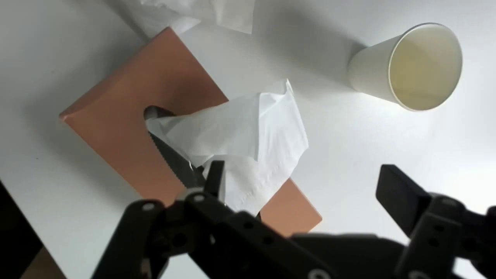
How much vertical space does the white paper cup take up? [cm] 10.8
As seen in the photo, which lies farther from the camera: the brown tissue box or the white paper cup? white paper cup
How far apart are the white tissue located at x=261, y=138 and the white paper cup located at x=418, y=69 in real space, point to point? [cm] 23.8
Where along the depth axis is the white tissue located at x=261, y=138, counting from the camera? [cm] 22.6
